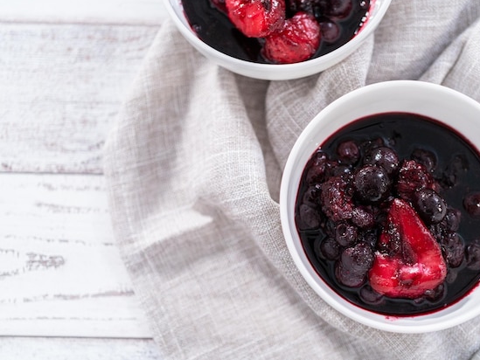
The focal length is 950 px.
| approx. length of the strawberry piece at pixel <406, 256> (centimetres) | 4.2 |
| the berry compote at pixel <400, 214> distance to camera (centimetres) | 40.9 |
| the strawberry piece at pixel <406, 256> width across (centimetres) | 2.9 |
